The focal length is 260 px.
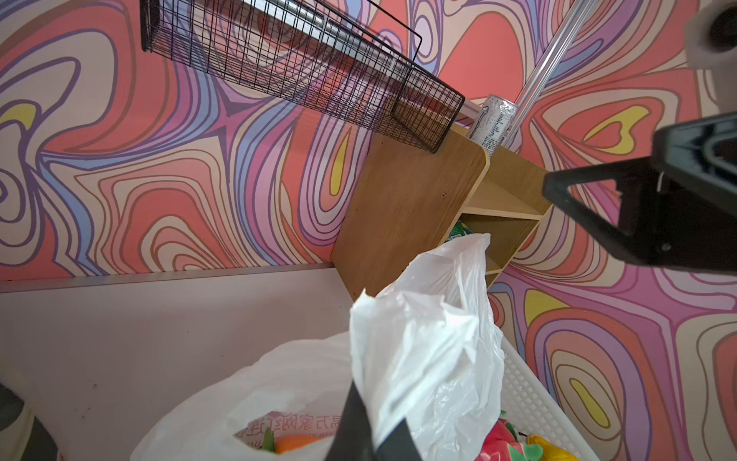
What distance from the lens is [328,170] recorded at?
567 millimetres

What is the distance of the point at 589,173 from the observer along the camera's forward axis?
0.165 metres

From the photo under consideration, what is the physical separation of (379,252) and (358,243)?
0.078m

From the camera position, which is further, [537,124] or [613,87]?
[537,124]

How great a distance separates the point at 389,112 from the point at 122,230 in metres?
0.511

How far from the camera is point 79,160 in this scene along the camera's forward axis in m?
0.360

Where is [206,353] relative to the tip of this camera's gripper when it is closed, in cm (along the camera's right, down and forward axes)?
(-25.5, 13.3, 30.6)

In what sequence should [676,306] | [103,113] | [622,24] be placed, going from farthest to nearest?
[622,24], [676,306], [103,113]

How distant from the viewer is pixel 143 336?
38.5cm

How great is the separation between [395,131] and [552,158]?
0.447 m

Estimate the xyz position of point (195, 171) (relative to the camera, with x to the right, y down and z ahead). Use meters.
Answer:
(-0.300, -0.088, 0.439)

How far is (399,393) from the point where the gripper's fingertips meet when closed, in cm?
2.4

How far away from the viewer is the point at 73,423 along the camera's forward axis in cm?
29.1

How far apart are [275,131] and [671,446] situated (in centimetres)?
91.7

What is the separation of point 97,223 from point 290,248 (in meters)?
0.328

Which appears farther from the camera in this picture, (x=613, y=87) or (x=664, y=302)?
(x=613, y=87)

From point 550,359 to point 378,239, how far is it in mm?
530

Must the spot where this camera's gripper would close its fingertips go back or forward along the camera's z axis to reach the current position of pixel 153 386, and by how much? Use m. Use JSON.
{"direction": "forward", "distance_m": 0.249}

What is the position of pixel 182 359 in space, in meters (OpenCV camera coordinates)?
(-0.280, 0.183, 0.382)

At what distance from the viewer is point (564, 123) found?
0.642 m

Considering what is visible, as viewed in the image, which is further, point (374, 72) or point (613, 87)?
point (613, 87)

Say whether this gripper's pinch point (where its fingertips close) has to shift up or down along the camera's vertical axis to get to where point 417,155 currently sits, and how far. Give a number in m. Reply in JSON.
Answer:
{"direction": "up", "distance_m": 0.169}

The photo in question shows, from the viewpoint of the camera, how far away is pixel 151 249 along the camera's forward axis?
467mm

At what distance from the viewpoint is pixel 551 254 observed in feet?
2.135

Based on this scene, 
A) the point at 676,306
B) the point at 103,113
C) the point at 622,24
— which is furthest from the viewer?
the point at 622,24

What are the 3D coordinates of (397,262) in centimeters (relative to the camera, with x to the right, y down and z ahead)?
(5.1, 6.3, 49.0)

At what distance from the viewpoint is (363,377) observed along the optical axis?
0.079 metres
